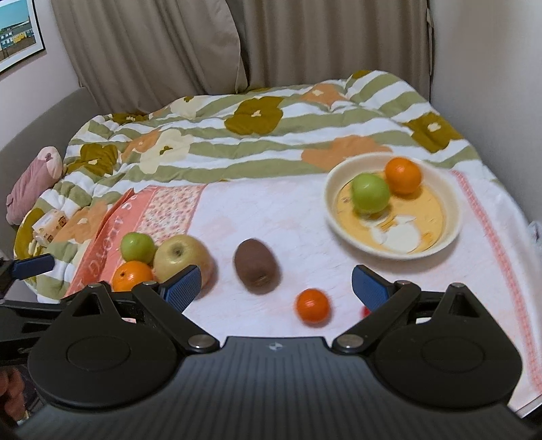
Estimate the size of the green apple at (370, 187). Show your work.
Actual size: about 5.1 cm
Endpoints: (370, 173), (370, 213)
Apparent size = 213 - 173 = 40 px
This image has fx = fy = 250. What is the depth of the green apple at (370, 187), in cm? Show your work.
Distance from the camera = focal length * actual size / apparent size = 250 * 5.1 / 40 = 31.9 cm
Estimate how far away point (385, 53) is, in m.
1.089
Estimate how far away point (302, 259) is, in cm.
30.4
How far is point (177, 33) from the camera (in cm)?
102.9
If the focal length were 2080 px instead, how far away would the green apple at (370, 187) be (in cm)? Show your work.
Distance from the camera = focal length * actual size / apparent size = 2080 * 5.1 / 40 = 265.2 cm
